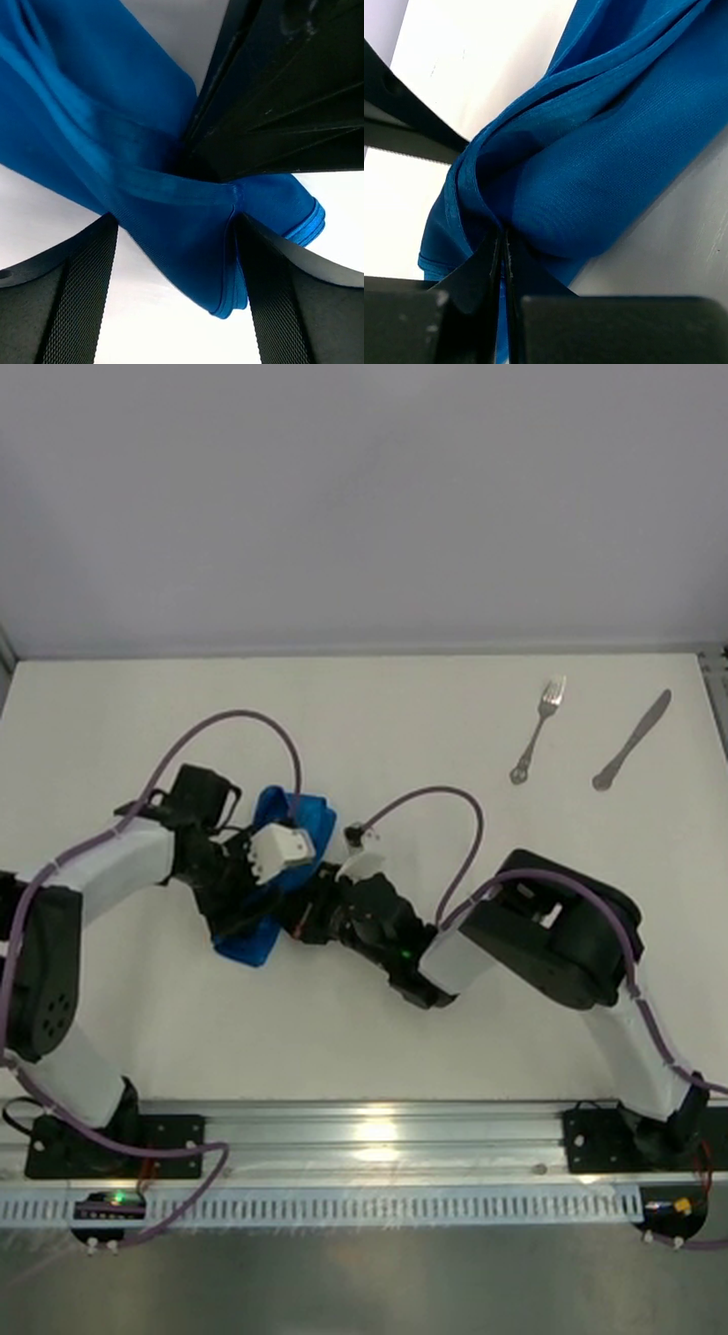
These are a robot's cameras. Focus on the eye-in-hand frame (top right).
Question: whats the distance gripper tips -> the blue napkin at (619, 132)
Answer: 2.6 in.

